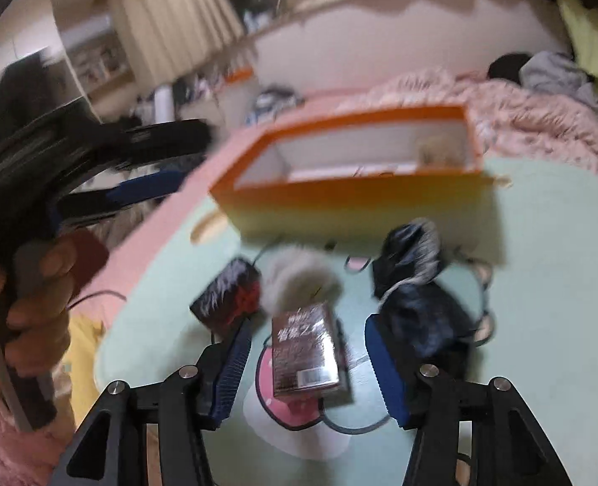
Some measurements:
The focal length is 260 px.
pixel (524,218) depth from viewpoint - 15 centimeters.
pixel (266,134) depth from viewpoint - 32 centimeters.
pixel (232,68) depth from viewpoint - 150 centimeters.
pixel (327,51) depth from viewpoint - 116 centimeters.
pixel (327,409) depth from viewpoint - 13 centimeters.
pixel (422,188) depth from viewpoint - 14 centimeters.
